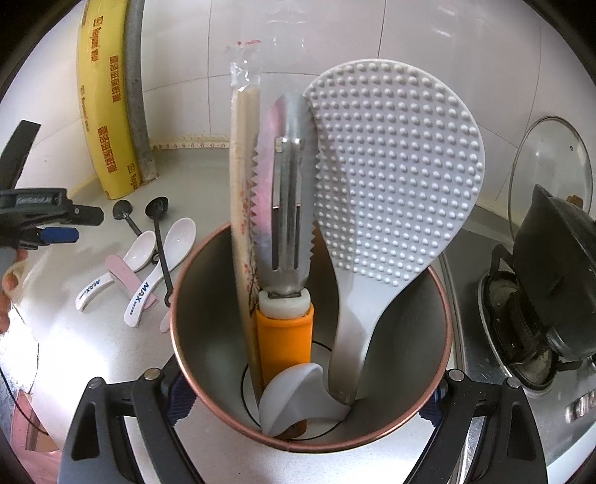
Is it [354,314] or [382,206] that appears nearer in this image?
[382,206]

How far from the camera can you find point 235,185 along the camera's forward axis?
0.07 metres

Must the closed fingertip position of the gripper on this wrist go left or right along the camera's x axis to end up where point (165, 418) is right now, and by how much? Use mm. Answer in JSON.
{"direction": "left", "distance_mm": 43}

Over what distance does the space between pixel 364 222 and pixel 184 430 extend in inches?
7.49

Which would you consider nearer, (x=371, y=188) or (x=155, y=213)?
(x=371, y=188)

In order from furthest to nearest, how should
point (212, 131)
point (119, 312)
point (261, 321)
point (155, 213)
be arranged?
point (212, 131), point (155, 213), point (119, 312), point (261, 321)

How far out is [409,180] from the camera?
0.06m

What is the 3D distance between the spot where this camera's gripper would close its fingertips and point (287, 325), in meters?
0.04

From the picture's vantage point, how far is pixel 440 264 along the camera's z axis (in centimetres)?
27.2

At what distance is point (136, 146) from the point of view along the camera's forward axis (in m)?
0.31

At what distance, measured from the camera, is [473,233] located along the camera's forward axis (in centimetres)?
31.4

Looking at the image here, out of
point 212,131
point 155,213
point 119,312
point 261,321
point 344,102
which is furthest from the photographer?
point 212,131

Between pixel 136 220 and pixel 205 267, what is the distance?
312 millimetres

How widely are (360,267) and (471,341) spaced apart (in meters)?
0.21

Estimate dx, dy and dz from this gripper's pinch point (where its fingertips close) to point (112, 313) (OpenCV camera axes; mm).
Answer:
(-203, 20, 53)

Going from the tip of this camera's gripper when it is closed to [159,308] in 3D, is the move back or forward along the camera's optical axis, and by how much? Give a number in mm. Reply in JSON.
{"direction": "forward", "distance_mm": 68}

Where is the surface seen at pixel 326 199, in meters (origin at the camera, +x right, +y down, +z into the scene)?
(0.009, -0.020, 0.074)

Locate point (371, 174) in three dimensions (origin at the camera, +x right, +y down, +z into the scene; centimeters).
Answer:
(2.2, -2.6, 6.4)

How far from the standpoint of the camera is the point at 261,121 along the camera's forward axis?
0.197ft

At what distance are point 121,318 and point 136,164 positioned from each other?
0.32 metres

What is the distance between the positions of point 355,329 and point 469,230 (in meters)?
0.38

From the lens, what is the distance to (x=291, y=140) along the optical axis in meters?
0.06

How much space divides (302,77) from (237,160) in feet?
1.14

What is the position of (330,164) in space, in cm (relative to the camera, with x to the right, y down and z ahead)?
(1.0, -3.0, 6.7)

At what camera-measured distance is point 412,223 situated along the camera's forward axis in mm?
68

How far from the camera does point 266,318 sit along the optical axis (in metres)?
0.09

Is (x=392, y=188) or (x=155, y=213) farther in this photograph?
(x=155, y=213)
